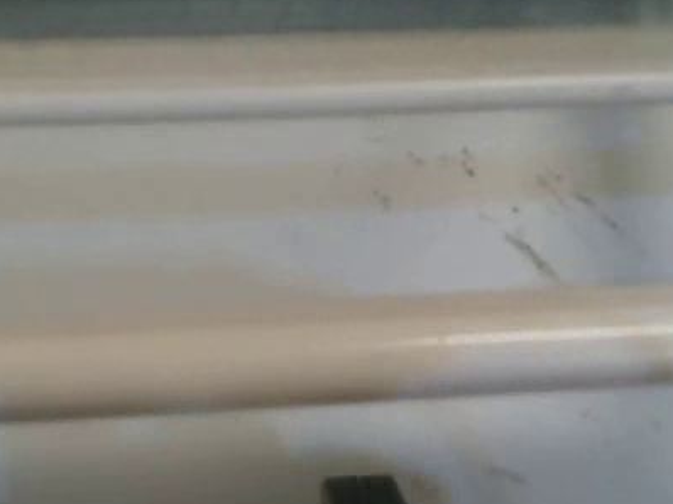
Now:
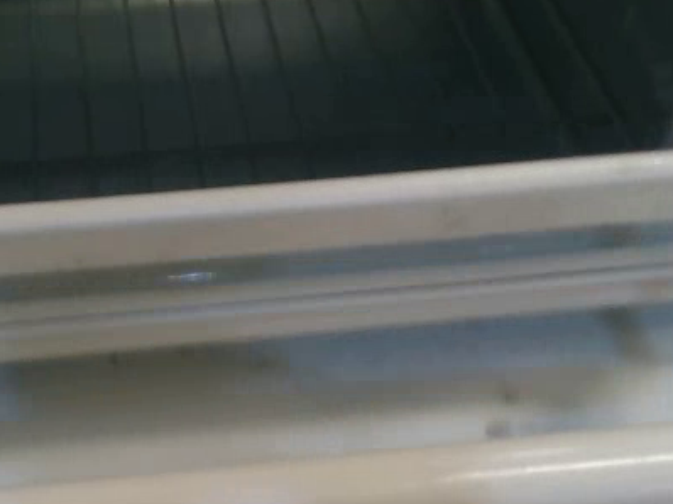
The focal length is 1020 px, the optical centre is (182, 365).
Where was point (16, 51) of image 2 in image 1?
out of view
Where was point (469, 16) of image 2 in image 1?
out of view
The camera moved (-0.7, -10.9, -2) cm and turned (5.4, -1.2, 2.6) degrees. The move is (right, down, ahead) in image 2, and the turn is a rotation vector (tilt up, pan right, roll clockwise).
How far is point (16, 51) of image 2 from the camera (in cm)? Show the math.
Match in image 1: out of view, so can't triangulate
Depth ≈ 53.0 cm
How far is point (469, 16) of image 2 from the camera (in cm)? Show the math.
Match in image 1: out of view, so can't triangulate
Depth ≈ 55.0 cm
